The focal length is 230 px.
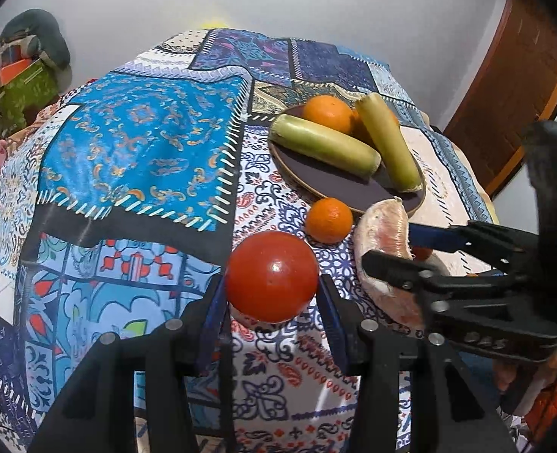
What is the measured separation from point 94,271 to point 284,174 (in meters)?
0.182

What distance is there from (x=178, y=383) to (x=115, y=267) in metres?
0.111

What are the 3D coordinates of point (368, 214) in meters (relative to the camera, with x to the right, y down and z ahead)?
(0.071, -0.009, 0.175)

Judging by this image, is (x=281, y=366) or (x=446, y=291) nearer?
(x=446, y=291)

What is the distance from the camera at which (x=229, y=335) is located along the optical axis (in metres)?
0.120

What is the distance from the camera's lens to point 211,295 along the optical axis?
0.310 feet

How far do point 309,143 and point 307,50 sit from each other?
452mm

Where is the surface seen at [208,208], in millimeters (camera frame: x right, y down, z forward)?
(-58, -14, 185)

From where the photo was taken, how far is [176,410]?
40mm

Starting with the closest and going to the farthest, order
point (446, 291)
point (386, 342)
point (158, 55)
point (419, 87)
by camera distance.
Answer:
point (386, 342) < point (446, 291) < point (158, 55) < point (419, 87)

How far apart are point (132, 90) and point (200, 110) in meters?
0.102

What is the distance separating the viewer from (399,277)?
0.389ft

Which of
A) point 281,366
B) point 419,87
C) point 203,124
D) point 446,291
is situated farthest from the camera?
point 419,87

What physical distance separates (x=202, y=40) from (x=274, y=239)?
0.481 m

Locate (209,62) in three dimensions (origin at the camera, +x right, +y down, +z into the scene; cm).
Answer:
(-12.1, -29.0, 32.4)

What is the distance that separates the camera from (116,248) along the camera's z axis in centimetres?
12.9

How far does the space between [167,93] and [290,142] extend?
0.172 m

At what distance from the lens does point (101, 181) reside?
0.168 m

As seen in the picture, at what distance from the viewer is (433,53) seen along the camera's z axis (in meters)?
1.082

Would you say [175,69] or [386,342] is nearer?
[386,342]

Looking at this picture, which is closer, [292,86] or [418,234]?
[418,234]

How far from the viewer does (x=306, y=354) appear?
12.8cm

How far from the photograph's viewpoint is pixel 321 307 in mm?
103
